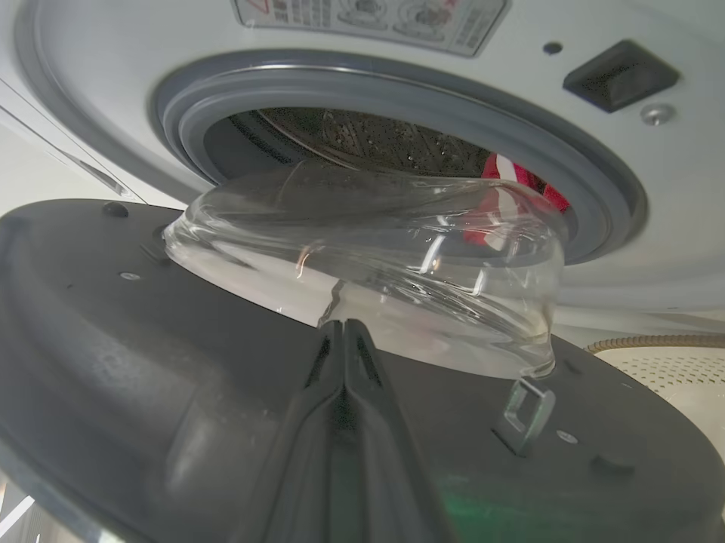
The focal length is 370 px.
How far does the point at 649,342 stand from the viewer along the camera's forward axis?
392mm

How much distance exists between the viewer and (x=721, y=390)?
0.420 meters

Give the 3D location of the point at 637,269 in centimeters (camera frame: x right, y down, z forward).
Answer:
(18.6, -0.1, 26.2)

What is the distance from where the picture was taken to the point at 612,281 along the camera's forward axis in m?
0.304

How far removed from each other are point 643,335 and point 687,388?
10.7 cm

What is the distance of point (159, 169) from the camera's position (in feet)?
0.993

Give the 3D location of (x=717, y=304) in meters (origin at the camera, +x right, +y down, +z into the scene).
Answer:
(0.239, 0.022, 0.259)

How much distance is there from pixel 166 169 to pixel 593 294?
1.292 ft

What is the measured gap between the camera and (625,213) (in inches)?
7.01

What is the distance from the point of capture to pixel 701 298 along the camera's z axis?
264 mm

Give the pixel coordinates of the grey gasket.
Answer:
(544, 143)

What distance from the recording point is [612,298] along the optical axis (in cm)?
34.3

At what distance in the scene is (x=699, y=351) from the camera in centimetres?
36.3
